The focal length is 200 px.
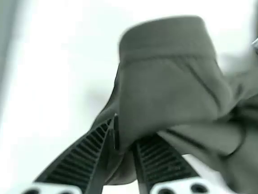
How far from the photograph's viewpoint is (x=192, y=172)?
85 mm

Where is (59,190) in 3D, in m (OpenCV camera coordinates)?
(-0.024, 0.033, 0.072)

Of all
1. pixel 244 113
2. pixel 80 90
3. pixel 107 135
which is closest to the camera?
pixel 107 135

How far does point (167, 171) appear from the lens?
8.7 cm

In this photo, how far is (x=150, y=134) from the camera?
0.115 meters

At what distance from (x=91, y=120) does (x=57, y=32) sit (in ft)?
0.427

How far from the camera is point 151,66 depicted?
121 mm

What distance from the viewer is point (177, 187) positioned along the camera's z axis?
74mm

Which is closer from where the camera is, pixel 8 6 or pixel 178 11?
pixel 178 11

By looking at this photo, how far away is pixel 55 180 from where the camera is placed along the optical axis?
0.081 meters

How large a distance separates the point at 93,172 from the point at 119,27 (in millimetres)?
204

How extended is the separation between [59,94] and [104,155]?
7.52 inches

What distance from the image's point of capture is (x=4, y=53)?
1.032 ft

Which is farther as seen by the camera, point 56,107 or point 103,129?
point 56,107

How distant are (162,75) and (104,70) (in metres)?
0.146

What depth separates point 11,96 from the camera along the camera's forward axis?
306 mm

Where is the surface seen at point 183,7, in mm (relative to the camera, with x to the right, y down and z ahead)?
(62, -101, 230)
